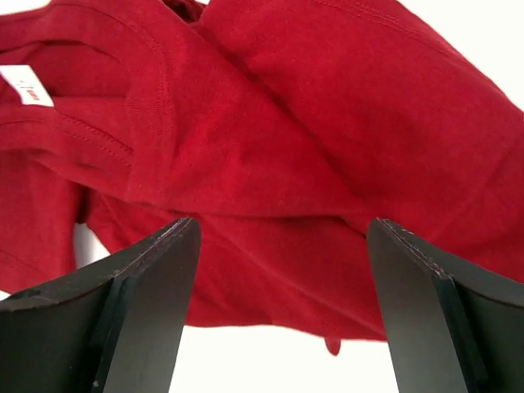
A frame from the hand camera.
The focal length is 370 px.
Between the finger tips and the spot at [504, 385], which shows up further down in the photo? the spot at [504, 385]
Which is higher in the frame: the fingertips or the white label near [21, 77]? the white label near [21, 77]
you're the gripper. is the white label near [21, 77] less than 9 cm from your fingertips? nope
